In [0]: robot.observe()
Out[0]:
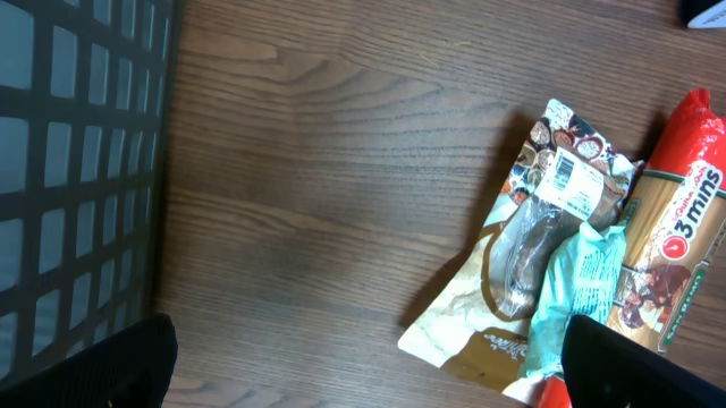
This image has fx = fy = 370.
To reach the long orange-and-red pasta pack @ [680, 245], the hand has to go right.
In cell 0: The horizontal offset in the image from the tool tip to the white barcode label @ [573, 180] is 6.0 inches right.
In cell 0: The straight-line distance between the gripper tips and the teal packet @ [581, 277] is 9.0 inches.
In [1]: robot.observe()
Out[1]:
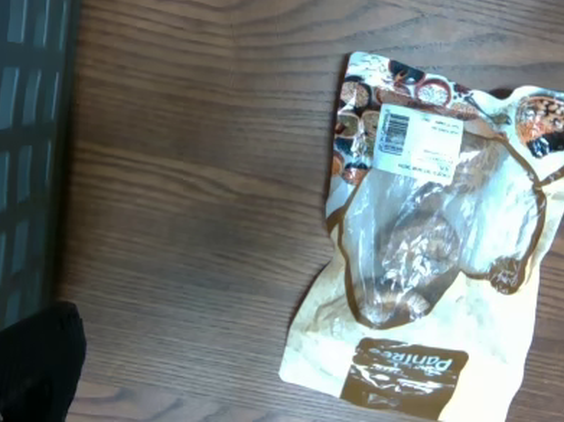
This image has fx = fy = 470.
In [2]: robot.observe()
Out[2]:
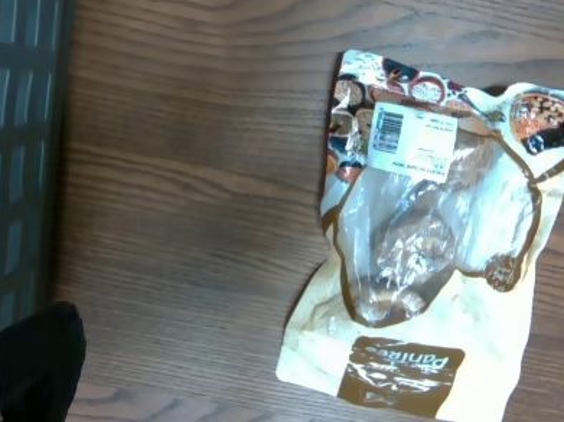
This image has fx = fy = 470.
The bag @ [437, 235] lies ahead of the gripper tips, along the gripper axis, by 6.8 inches.
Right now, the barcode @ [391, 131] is 7.8 inches from the gripper tips.
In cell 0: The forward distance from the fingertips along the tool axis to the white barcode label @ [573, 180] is 7.0 inches.
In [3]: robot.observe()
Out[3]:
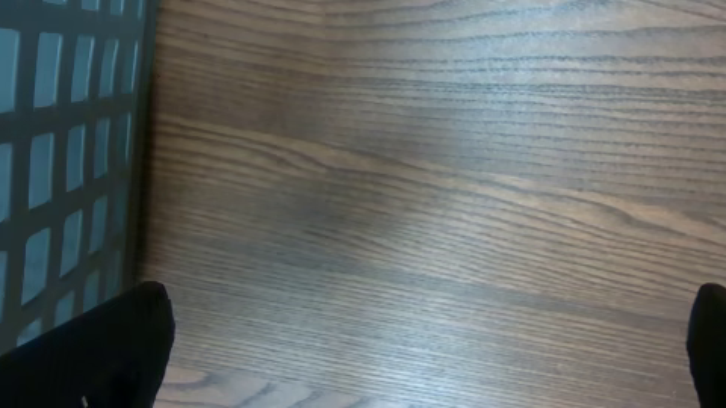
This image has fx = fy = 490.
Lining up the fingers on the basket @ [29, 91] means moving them 5.4 inches left and 0.5 inches up.
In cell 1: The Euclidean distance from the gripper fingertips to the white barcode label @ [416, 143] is 7.6 inches.
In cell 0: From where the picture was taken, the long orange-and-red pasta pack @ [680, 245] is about 10.7 inches away.
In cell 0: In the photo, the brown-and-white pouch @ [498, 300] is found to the right of the gripper.
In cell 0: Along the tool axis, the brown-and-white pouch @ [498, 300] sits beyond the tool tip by 5.9 inches.
